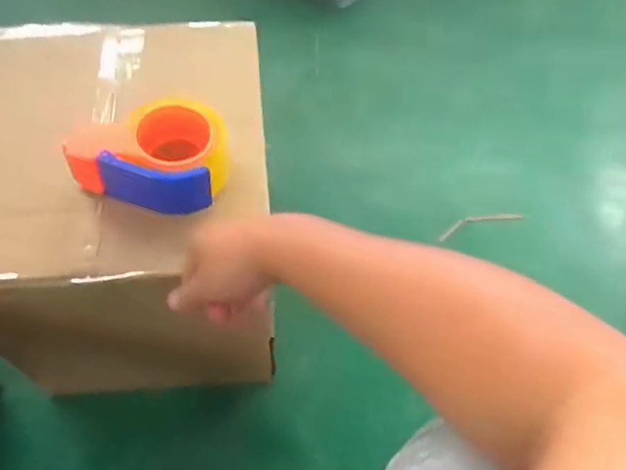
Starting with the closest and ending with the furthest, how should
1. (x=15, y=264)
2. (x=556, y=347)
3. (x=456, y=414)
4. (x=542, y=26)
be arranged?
(x=556, y=347) < (x=456, y=414) < (x=15, y=264) < (x=542, y=26)

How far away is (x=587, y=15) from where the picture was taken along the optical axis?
1359 millimetres

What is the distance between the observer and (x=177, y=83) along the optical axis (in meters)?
0.643

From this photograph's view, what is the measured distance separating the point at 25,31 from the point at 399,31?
837 millimetres

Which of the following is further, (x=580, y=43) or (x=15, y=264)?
(x=580, y=43)

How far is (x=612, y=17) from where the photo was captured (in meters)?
1.375

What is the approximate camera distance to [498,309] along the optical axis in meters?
0.300

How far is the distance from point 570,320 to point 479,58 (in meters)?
1.083

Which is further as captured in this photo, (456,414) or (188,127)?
(188,127)

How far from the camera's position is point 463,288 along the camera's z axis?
31.3 cm

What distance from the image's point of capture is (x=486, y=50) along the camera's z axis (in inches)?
49.61

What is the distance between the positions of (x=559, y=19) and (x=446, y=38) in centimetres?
30.4

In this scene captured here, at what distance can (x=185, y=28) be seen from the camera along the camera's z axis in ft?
2.168

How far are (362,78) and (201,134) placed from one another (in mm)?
698

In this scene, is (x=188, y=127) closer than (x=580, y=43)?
Yes

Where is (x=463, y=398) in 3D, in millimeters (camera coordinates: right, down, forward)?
(80, 87, 301)

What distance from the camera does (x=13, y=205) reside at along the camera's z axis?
2.118ft

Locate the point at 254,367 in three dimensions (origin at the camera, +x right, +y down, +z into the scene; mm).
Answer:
(-84, 188, 790)

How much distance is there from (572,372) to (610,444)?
0.124 feet

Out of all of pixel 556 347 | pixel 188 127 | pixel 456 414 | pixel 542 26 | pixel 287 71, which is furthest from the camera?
pixel 542 26

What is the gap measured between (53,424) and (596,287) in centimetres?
90.1

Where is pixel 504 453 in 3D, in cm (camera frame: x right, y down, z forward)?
(9.6, 11.0, 28.3)

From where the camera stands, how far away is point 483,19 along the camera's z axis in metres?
1.296
